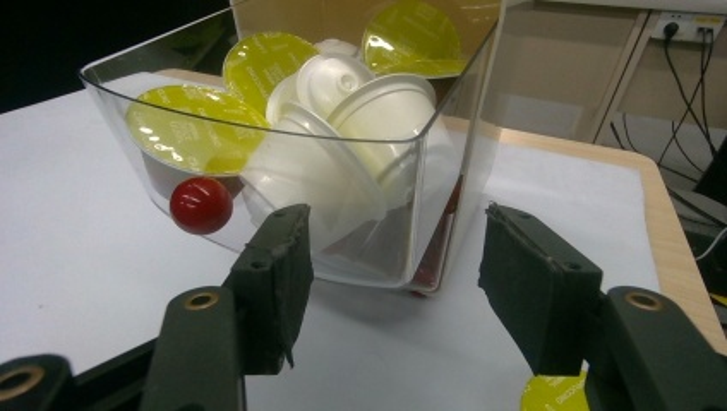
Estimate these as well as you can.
What's the depth to the spot at pixel (427, 333)?
~22.1 centimetres.

Estimate depth: the spot at pixel (206, 312).
~6.1 centimetres.

What is the true 3D distance from the spot at pixel (592, 72) to the spot at pixel (504, 370)?
~151.8 centimetres.

Tell me how far into the scene the spot at pixel (535, 74) sits, measured from the camera.
~145.5 centimetres.

What is the distance between the camera and the spot at pixel (504, 370)?
~20.4 centimetres.

quick q: the spot at pixel (52, 278) under 20 centimetres from the cam?
No.

Depth estimate for the spot at pixel (592, 72), please.
~137.2 centimetres.

What's the range from the camera to the spot at pixel (333, 355)?
~20.9 centimetres.

